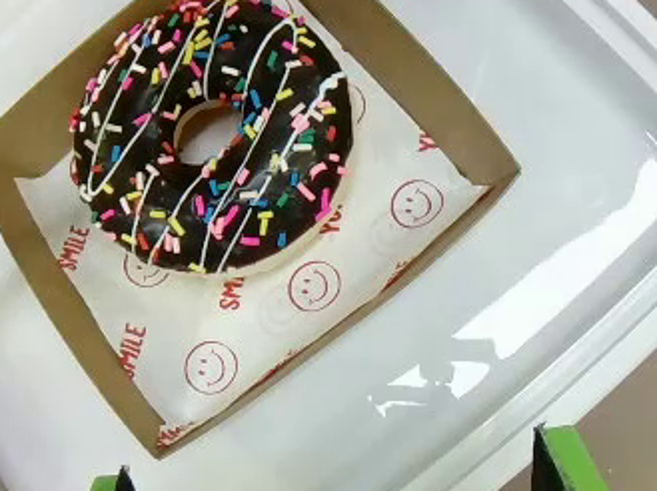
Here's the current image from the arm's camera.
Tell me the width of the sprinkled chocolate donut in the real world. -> 8.9 centimeters
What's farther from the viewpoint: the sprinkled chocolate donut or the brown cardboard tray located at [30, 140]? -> the brown cardboard tray
